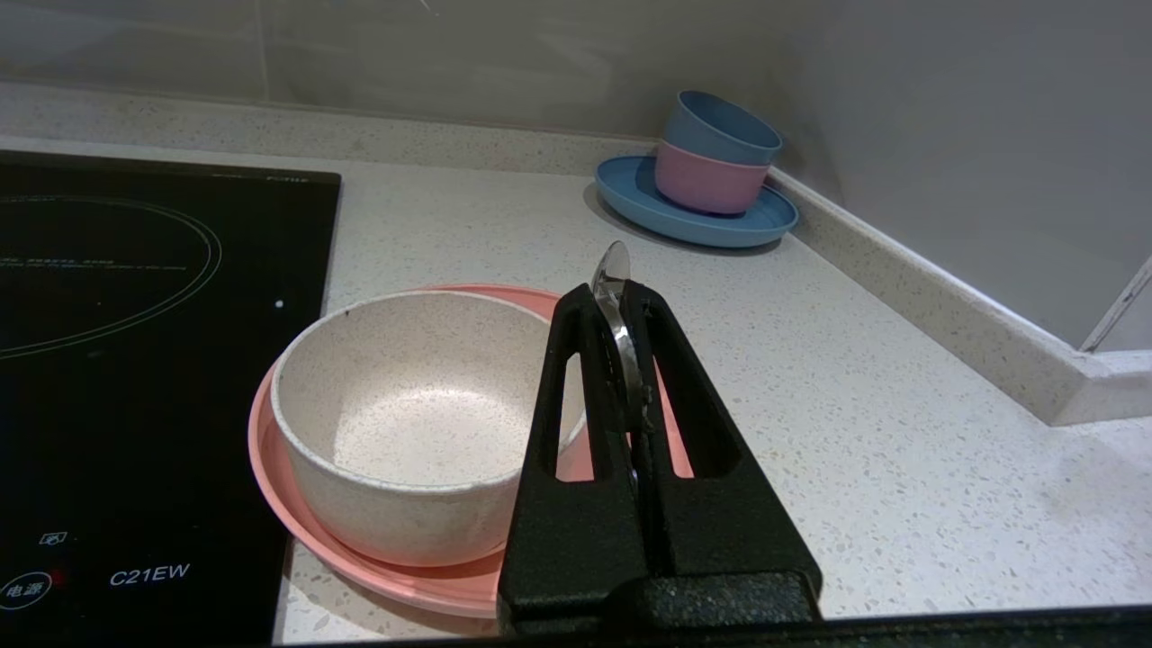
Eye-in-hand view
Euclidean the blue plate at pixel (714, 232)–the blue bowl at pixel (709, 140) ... 0.101m
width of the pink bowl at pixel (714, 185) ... 0.053m
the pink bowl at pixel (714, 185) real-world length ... 0.108m
